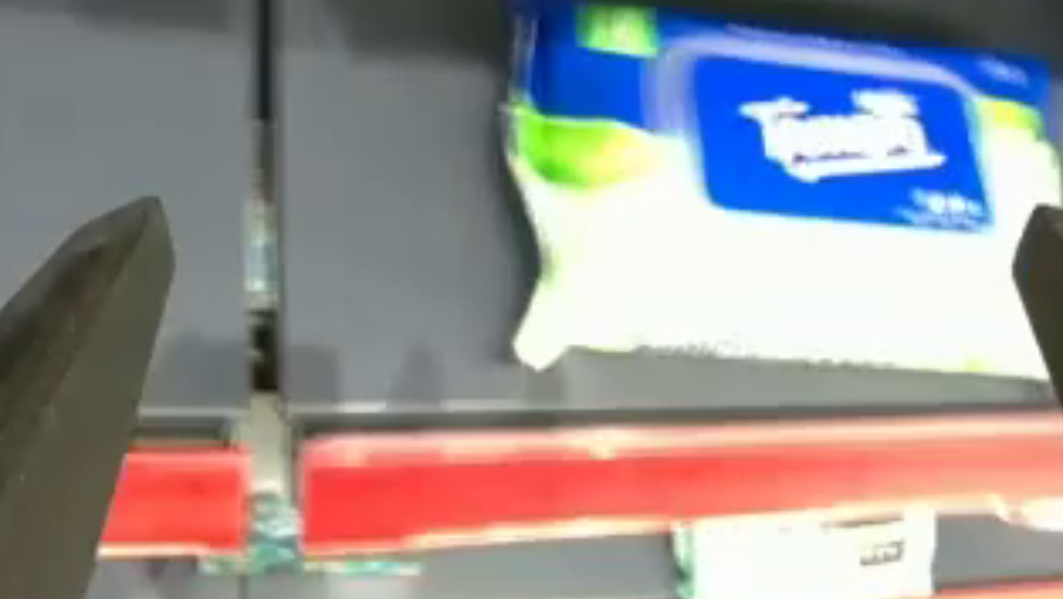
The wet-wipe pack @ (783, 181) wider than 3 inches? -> yes
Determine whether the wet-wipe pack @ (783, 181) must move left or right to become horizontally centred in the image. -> left
